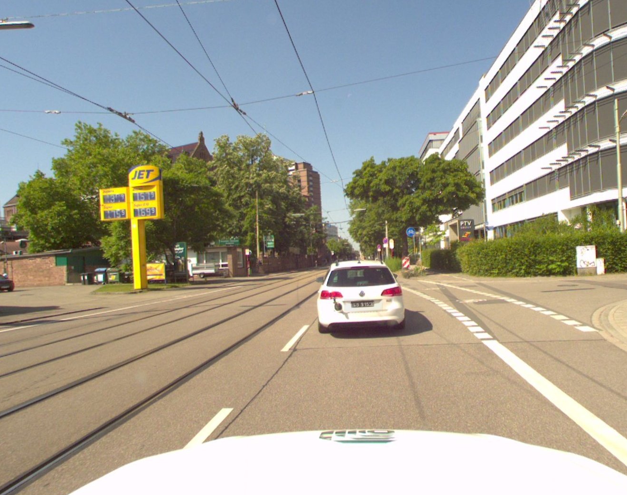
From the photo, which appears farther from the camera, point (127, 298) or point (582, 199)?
point (582, 199)

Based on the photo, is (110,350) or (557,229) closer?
(110,350)

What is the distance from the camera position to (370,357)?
721cm

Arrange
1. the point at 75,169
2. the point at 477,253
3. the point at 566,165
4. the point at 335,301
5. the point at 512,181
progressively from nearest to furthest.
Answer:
the point at 335,301
the point at 477,253
the point at 566,165
the point at 512,181
the point at 75,169

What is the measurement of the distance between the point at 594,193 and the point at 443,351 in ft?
86.2

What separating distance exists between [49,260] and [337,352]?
47.1 m

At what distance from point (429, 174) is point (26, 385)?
27.9 metres

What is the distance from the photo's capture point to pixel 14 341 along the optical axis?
37.4 ft

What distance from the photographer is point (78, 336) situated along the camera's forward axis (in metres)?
11.5

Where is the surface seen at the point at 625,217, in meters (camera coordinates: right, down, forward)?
(23.41, -2.20, 32.54)

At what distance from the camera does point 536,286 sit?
16404 mm

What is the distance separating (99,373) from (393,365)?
4.32 metres

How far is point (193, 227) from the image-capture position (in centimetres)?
4127

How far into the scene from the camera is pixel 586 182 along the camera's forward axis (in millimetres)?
28379

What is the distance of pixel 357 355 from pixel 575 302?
7.38 meters

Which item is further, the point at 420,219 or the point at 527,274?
the point at 420,219

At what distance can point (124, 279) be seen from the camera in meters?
42.2

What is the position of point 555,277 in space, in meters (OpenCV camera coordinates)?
(11.30, 1.38, 20.47)

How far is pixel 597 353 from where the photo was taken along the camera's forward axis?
20.8 feet

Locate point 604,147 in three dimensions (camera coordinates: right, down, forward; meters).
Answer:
(17.88, -6.03, 26.80)

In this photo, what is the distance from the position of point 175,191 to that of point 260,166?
1400 inches

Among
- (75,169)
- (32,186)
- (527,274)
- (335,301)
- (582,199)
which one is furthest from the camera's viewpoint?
(75,169)

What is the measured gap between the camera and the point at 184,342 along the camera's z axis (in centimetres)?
950
